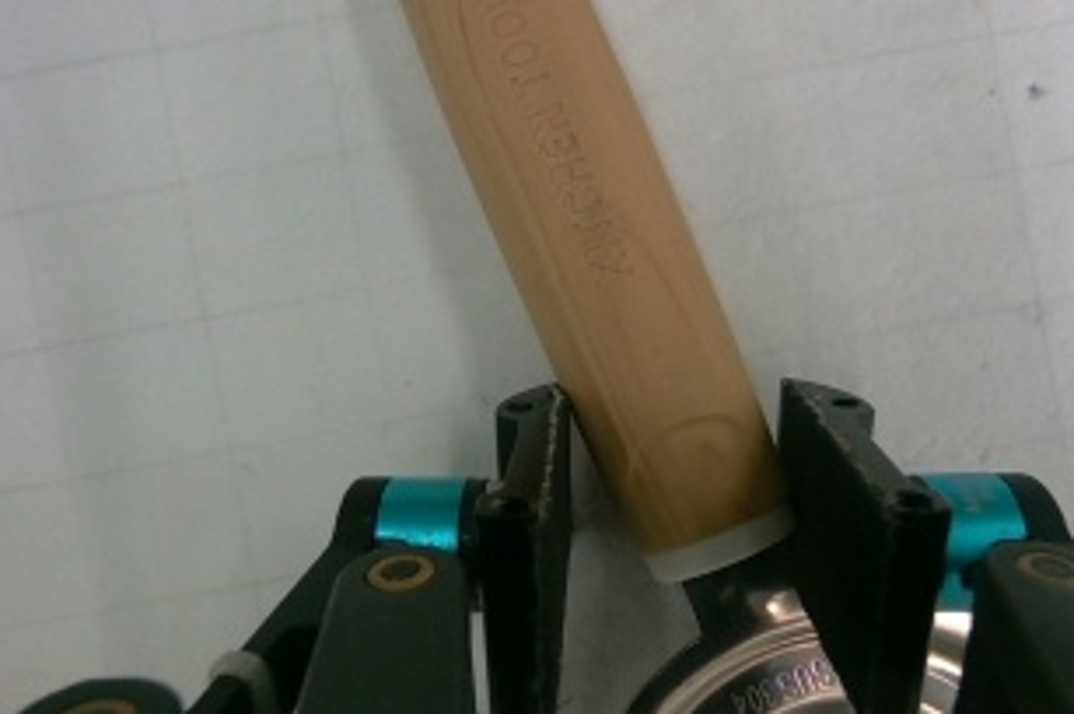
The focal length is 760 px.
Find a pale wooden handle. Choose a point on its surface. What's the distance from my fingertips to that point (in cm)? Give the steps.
Where the fingertips would meet: pixel (657, 463), depth: about 11.2 cm
Pale wooden handle: pixel (519, 54), depth: about 8.2 cm
Ahead = object depth - fingertip depth = 8.2 - 11.2 = -3.0 cm
Right of the fingertips: about -1.7 cm
Down from the fingertips: about -4.6 cm
Total distance = sqrt(ahead^2 + right^2 + down^2) = sqrt((-3.0)^2 + (-1.7)^2 + (-4.6)^2) = 5.7 cm
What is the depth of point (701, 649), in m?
0.086
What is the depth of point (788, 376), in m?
0.108
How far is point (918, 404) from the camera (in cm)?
10.8
